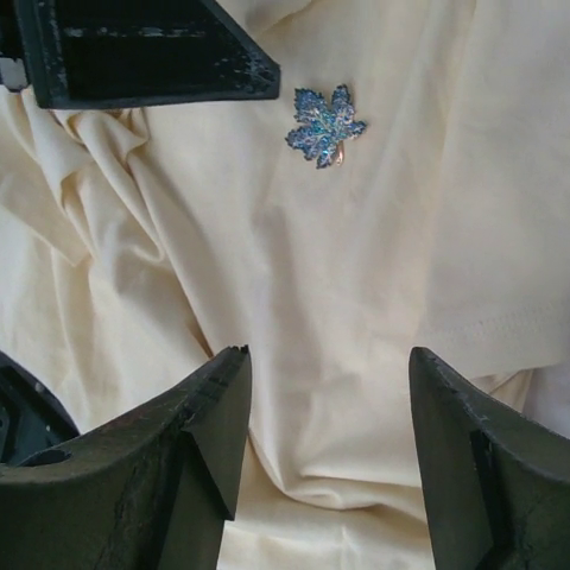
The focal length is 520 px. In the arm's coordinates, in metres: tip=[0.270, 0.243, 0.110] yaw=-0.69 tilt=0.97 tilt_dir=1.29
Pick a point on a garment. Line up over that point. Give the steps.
Garment: at (371, 273)
Spot straight below the gripper: (425, 335)
Offset right in the image ≈ -0.033 m
Offset up in the image ≈ 0.027 m
Image right, in the arm's axes = (cos(yaw), sin(yaw)) = (cos(-0.69), sin(-0.69)) = (0.771, -0.637)
Image up, in the arm's axes = (-sin(yaw), cos(yaw)) = (0.637, 0.771)
Move = offset right · image right + offset up · image up = -0.033 · (0.771, -0.637) + 0.027 · (0.637, 0.771) = (-0.008, 0.042) m
Goal = tip + move = (0.270, 0.243) + (-0.008, 0.042) = (0.262, 0.285) m
Distance to move = √((-0.008)² + 0.042²) = 0.043 m
Already lined up (within 0.02 m)? 0.043 ≥ 0.02, so no
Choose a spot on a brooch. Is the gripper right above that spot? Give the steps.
Brooch: at (324, 124)
Spot straight below the gripper: (425, 335)
Offset right in the image ≈ -0.052 m
Offset up in the image ≈ 0.098 m
Image right, in the arm's axes = (cos(yaw), sin(yaw)) = (cos(-0.69), sin(-0.69)) = (0.771, -0.637)
Image up, in the arm's axes = (-sin(yaw), cos(yaw)) = (0.637, 0.771)
Move = offset right · image right + offset up · image up = -0.052 · (0.771, -0.637) + 0.098 · (0.637, 0.771) = (0.022, 0.109) m
Goal = tip + move = (0.270, 0.243) + (0.022, 0.109) = (0.292, 0.352) m
Distance to move = √(0.022² + 0.109²) = 0.111 m
Lined up (within 0.02 m)? 0.111 ≥ 0.02, so no
